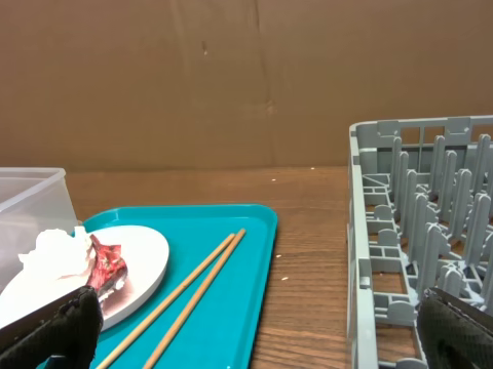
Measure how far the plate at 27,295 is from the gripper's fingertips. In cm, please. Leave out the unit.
39.7

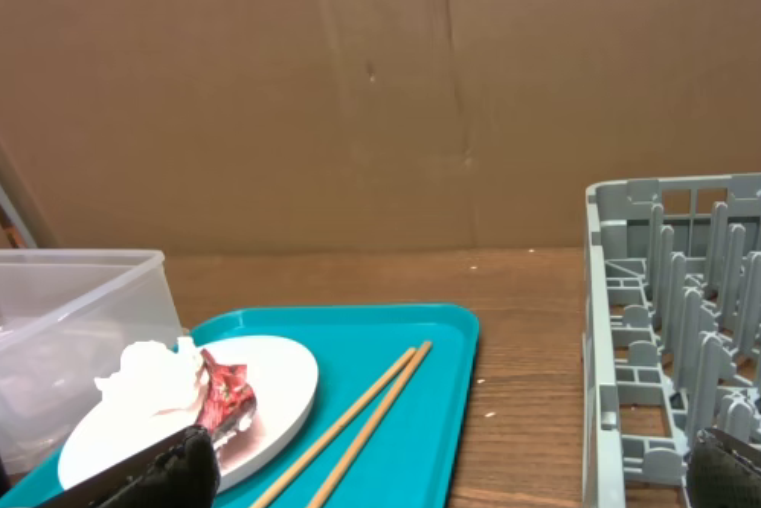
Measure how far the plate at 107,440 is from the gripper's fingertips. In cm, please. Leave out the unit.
39.8

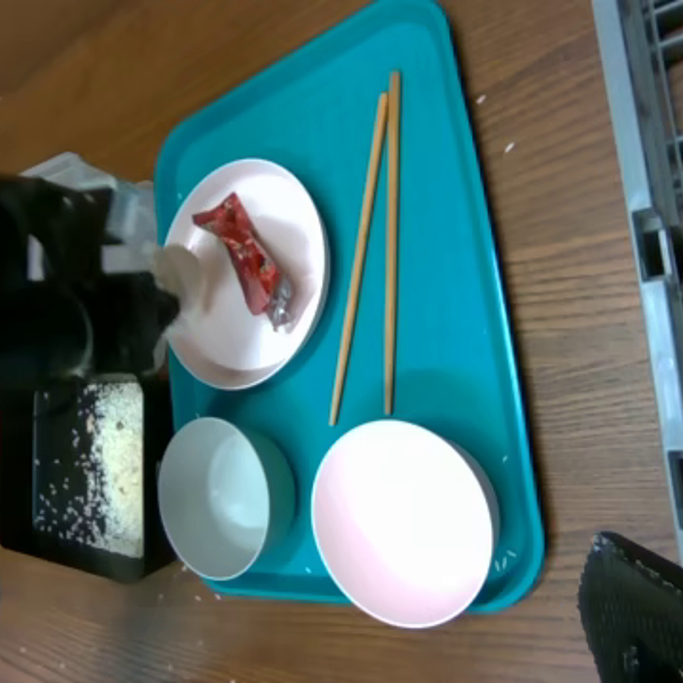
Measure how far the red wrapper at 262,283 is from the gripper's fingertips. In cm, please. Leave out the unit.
37.3

